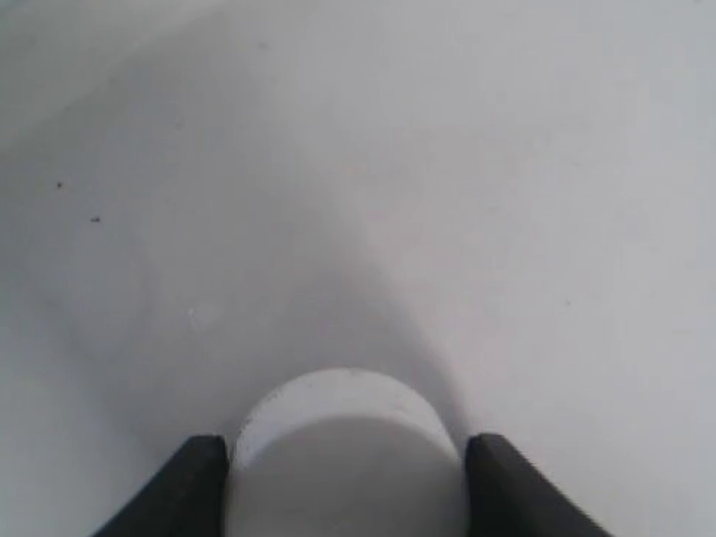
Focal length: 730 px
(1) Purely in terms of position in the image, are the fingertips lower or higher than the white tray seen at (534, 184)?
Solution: lower
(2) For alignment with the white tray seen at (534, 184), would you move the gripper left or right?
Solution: right
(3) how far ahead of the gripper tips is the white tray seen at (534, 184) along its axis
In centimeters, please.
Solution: 3.1 centimeters
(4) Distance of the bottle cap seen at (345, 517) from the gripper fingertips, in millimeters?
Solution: 7 millimeters
